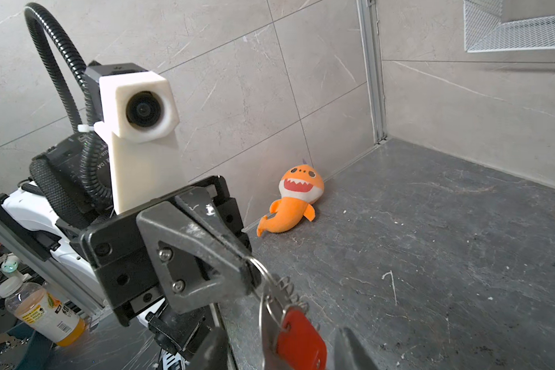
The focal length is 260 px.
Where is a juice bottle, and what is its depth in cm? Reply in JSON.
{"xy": [44, 315], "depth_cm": 59.7}
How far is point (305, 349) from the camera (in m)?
0.129
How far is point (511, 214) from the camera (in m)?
0.527
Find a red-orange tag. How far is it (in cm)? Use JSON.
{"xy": [302, 345], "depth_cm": 12.8}
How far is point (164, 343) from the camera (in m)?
0.439
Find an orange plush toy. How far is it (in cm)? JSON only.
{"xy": [294, 201], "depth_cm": 69.8}
